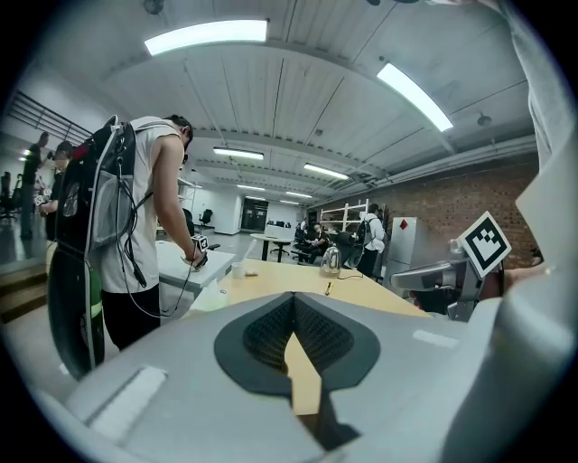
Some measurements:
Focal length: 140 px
**Question:** Is it pixel (275, 257) or pixel (339, 146) that's farther from the camera?
**Answer:** Pixel (275, 257).

**Question:** 2.1 m — is pixel (375, 158) closer than that to the camera?
**Answer:** No.

**Question:** What distance is there between pixel (275, 118) and pixel (275, 257)?
**Answer:** About 3.56 m.

**Question:** Is the separation between pixel (275, 118) and the camera under 5 m?
**Answer:** Yes.

**Question:** Which is further into the scene, pixel (318, 209) or pixel (201, 139)?
**Answer:** Pixel (318, 209).

**Question:** How much distance separates the camera from pixel (323, 177)?
**Answer:** About 4.48 m.

**Question:** how far is it pixel (375, 158) to pixel (339, 146)
**Answer:** About 0.93 m.

